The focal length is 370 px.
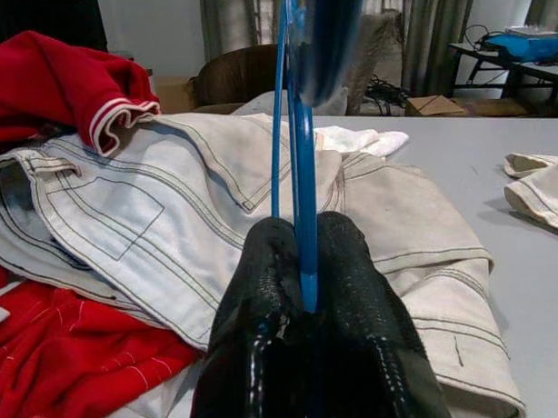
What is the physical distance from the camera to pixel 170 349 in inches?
8.75

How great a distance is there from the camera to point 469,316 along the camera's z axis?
0.20m

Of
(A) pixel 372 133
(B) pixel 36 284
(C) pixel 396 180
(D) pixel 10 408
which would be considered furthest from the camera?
(A) pixel 372 133

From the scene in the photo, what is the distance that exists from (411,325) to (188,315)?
187mm

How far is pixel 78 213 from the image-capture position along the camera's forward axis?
261 mm

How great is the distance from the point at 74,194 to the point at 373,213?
228 mm

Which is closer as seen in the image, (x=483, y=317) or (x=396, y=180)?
(x=483, y=317)

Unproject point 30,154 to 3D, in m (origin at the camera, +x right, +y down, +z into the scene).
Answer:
(-0.177, -0.039, 0.260)

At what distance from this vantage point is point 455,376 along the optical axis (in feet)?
0.56

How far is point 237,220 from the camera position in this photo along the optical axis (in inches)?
11.26

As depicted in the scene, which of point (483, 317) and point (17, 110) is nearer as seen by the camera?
point (483, 317)

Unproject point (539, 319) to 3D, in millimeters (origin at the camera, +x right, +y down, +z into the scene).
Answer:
(183, 78, 263)

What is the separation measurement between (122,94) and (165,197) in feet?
0.29

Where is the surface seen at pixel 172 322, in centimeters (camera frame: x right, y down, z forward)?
(-6.4, 6.8, 22.2)

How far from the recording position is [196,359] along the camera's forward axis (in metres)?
0.23

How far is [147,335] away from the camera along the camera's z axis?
0.22 metres

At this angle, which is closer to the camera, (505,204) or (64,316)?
(64,316)

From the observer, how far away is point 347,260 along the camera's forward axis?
73mm

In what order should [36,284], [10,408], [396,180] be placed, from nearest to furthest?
[10,408]
[36,284]
[396,180]

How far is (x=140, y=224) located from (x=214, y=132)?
10.7 centimetres

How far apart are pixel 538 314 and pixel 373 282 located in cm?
26.6

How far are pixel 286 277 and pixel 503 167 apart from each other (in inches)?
20.66

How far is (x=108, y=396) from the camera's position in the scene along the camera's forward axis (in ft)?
0.61
